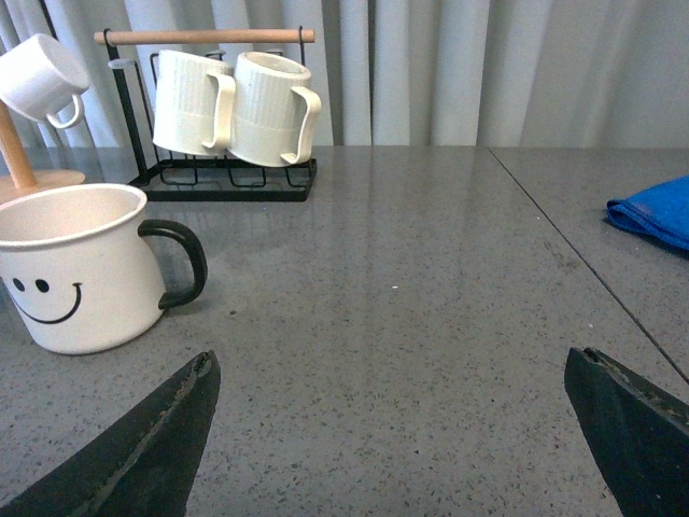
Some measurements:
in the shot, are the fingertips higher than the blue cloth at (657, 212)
no
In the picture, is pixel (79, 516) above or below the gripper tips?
below
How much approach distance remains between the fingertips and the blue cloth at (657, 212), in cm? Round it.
about 31 cm
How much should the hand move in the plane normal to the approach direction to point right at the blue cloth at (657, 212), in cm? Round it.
29 cm right, 9 cm down
